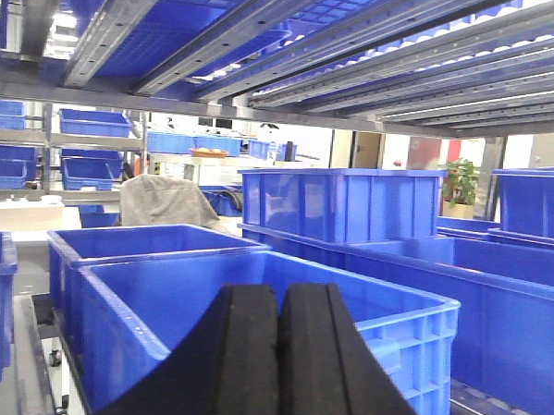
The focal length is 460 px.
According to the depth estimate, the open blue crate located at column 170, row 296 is 28.1 in from the camera.
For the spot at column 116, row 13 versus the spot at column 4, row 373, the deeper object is the spot at column 4, row 373.
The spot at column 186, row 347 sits 3.6 in from the camera.
